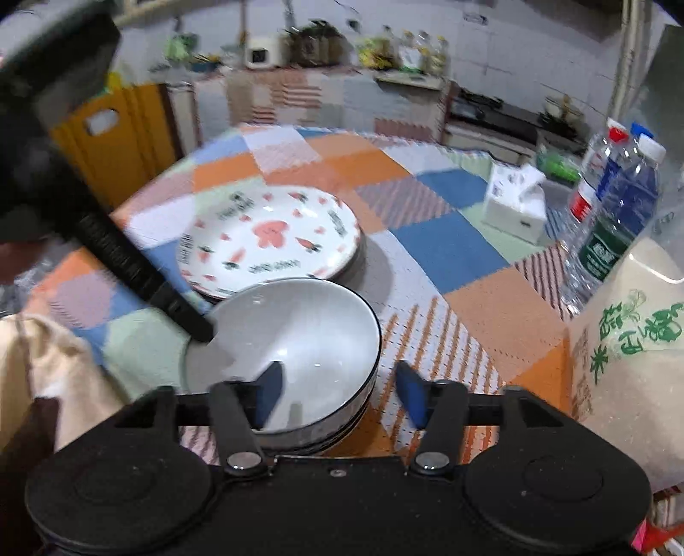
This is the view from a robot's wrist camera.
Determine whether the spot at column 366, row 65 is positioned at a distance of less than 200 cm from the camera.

yes

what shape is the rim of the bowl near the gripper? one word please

round

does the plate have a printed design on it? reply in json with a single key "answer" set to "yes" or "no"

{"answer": "yes"}

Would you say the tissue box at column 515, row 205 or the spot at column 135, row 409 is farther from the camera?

the tissue box at column 515, row 205

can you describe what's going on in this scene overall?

it's a kitchen with a table covered in a colorful checked cloth, seen from behind a black gripper. a white bowl with a dark rim sits in front, with a patterned plate behind it, and some bottles, a tissue box and a bag off to the right. there's a counter with kitchen stuff and a stove in the background, plus part of another dark device poking in on the left.

